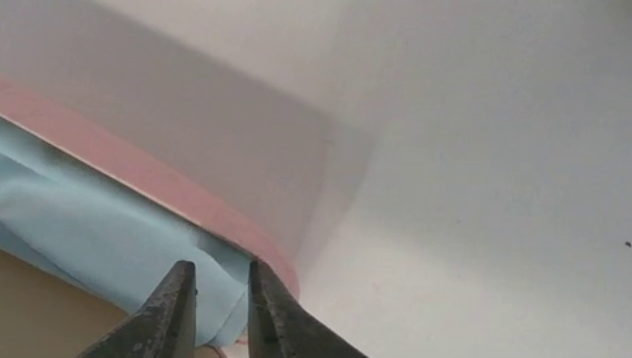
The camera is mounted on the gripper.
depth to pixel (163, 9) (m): 0.189
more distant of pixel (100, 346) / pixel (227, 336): pixel (227, 336)
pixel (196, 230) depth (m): 0.158
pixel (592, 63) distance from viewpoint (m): 0.180
